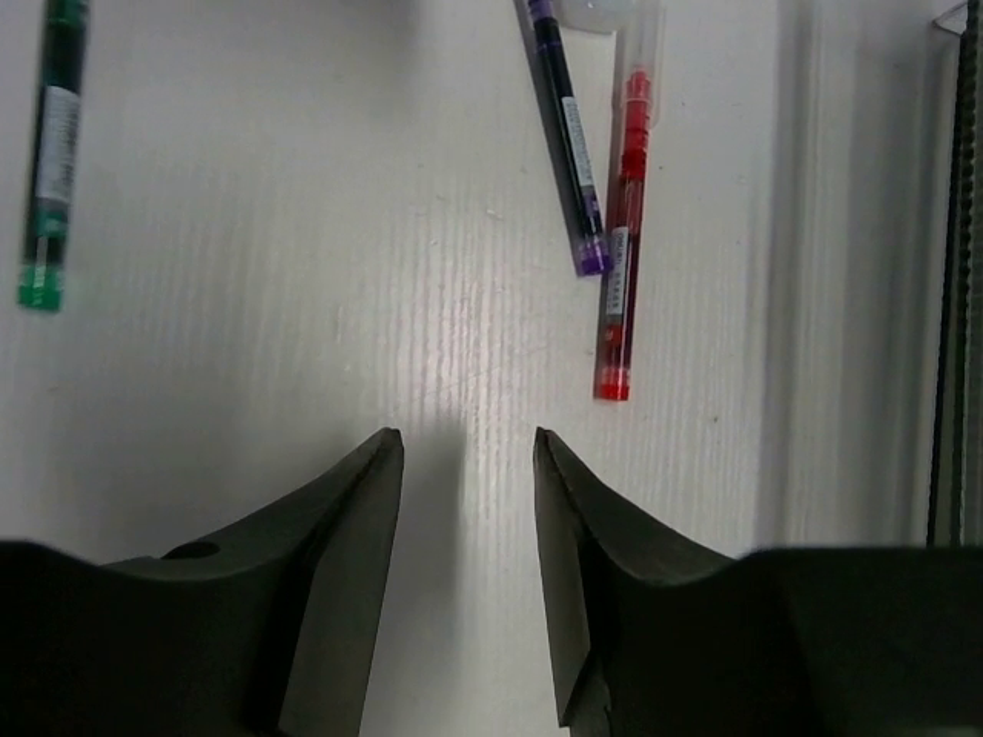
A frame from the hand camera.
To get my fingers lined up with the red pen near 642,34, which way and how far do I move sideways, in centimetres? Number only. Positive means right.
5.9

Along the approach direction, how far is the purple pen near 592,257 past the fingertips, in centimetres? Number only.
7.4

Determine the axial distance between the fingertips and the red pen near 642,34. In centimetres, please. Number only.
14.9

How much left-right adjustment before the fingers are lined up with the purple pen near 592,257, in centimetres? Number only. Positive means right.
3.9

